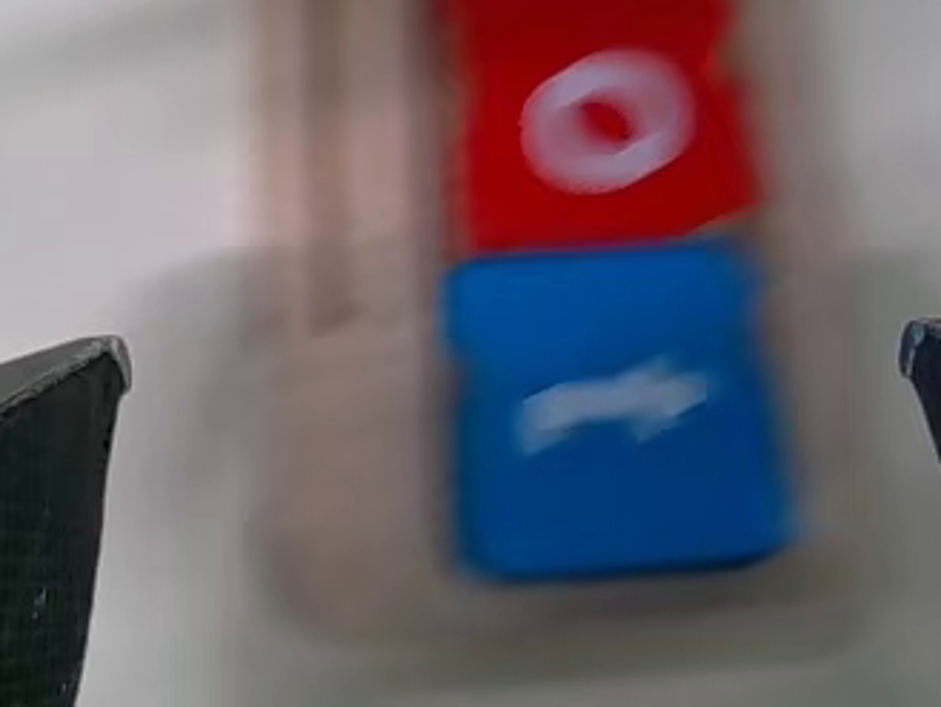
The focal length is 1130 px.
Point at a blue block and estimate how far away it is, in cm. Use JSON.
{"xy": [619, 442], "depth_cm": 10.6}
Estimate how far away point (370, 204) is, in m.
0.134
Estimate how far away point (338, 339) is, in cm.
13.1
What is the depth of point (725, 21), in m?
0.121
